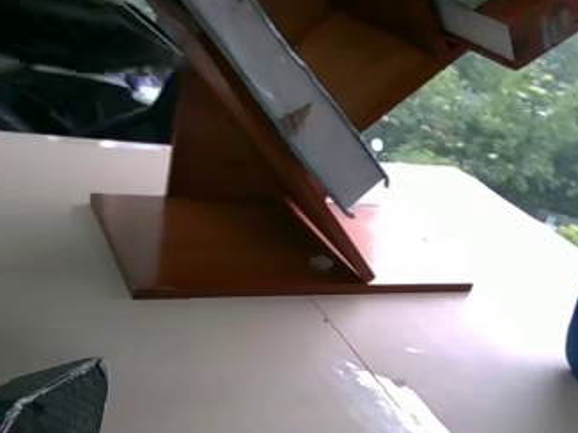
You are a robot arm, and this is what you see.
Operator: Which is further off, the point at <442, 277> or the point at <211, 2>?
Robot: the point at <442, 277>
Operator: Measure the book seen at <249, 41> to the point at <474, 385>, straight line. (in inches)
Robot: 9.9 inches
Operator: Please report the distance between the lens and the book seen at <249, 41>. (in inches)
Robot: 14.6 inches
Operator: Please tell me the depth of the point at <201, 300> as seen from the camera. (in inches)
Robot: 18.4 inches
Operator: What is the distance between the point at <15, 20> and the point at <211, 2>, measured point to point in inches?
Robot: 3.6 inches
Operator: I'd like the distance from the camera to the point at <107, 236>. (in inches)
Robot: 20.3 inches
